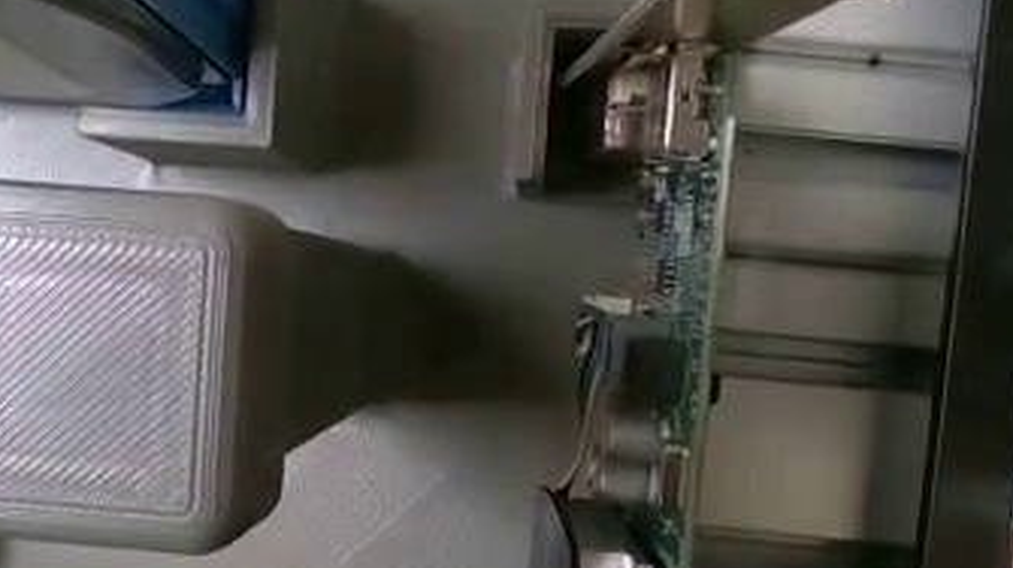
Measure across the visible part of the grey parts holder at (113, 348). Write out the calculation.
Physical size ≈ 2.8 cm
Edges: (130, 545), (160, 196)
Size in the image = √((160 - 130)² + (545 - 196)²) = 350 px
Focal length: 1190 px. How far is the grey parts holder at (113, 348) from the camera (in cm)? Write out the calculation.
Distance = focal length × physical size / size in the image = 1190 × 2.8 / 350 = 9.5 cm
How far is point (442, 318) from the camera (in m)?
0.232
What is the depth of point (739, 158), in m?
0.236
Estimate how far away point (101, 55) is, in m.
0.180
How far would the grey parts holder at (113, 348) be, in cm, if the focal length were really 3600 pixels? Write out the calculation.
Distance = focal length × physical size / size in the image = 3600 × 2.8 / 350 = 28.8 cm
